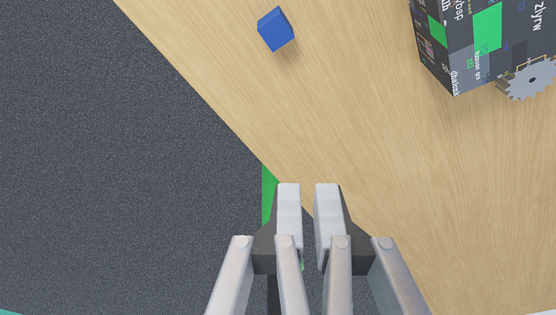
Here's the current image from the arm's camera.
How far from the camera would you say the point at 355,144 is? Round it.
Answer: approximately 15 inches
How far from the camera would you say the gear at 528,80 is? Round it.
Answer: approximately 12 inches
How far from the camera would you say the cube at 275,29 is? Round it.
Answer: approximately 10 inches
